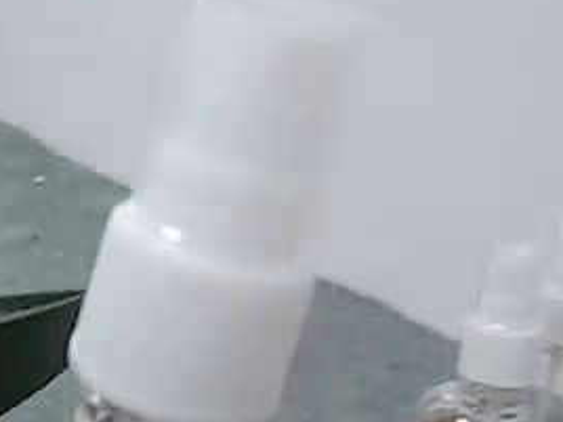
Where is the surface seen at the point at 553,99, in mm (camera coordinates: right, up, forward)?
(147, 60, 557)

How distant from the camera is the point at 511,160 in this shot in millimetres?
579

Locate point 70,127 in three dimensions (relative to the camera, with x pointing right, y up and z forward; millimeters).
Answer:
(-182, 74, 813)

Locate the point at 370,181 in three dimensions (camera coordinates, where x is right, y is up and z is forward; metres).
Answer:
(0.058, 0.019, 0.640)

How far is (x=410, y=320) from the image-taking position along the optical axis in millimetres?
648

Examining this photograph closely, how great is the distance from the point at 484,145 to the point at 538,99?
4.1 centimetres

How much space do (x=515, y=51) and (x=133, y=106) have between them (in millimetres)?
314

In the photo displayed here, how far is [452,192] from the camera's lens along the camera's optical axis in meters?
0.606

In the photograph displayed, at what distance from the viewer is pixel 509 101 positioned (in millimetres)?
571

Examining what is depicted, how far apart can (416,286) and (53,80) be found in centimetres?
37.1

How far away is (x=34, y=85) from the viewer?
0.831m

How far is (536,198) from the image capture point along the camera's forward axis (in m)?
0.576

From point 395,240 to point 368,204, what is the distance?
30mm

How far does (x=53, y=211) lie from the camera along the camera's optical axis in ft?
2.350

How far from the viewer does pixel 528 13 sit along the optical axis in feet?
1.823

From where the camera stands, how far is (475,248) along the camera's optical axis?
2.000ft

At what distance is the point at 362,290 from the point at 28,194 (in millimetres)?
272

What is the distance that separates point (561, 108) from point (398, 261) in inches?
5.73
